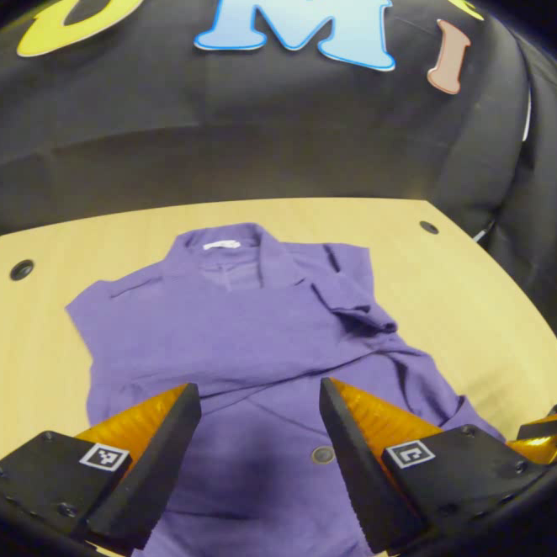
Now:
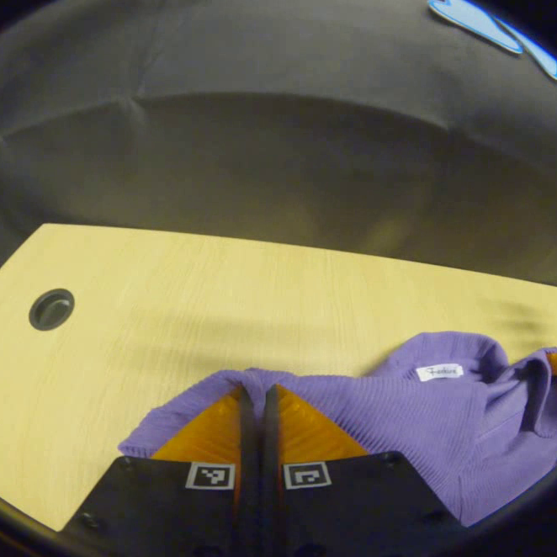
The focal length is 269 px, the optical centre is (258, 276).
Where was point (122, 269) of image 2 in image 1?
[52, 238]
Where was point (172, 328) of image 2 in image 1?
[79, 254]
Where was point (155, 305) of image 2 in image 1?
[70, 248]
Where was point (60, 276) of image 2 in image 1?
[19, 251]
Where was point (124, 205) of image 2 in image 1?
[46, 206]
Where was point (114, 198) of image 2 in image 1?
[40, 204]
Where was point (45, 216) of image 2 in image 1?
out of view
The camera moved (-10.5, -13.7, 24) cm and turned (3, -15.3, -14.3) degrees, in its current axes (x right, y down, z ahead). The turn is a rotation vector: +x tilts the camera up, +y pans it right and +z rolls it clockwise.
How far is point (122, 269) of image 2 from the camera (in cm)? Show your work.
Match in image 1: (52, 238)
Lens distortion: too large to triangulate
Estimated depth ≈ 27.4 cm
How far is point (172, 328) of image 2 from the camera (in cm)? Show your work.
Match in image 1: (79, 254)
Lens distortion: too large to triangulate
Estimated depth ≈ 22.8 cm
